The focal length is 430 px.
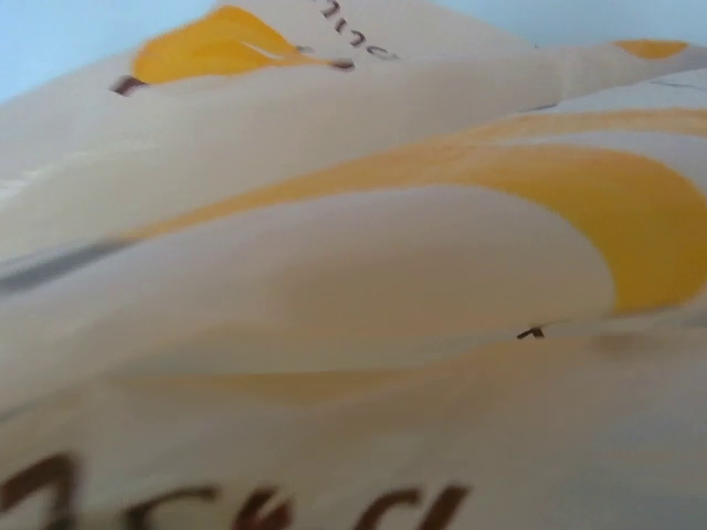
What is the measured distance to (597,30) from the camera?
0.18m

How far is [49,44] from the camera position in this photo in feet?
0.76

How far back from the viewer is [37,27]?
233mm

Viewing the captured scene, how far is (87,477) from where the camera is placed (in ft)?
0.24

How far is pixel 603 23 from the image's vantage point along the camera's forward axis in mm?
175

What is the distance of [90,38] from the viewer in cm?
22.6

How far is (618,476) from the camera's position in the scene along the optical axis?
0.07 meters

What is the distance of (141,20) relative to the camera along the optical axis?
0.718 ft

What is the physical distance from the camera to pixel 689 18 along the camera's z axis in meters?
0.17
